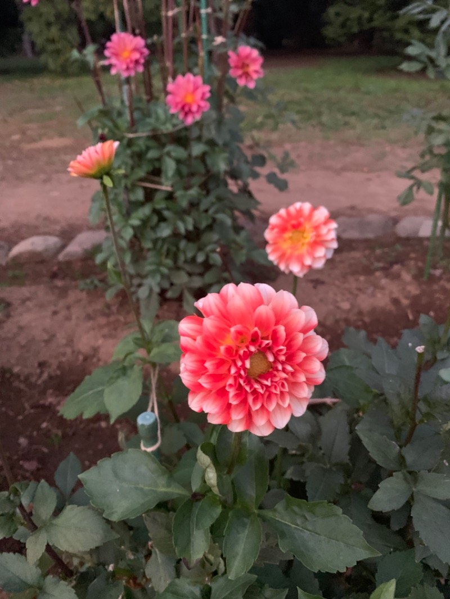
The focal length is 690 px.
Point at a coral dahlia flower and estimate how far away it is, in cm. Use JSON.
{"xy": [251, 357], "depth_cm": 51.6}
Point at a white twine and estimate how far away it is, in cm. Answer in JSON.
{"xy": [153, 408], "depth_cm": 77.9}
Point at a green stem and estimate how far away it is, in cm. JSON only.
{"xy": [122, 268], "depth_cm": 71.5}
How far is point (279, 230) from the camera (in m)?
0.868
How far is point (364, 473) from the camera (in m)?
0.653
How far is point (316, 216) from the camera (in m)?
0.844
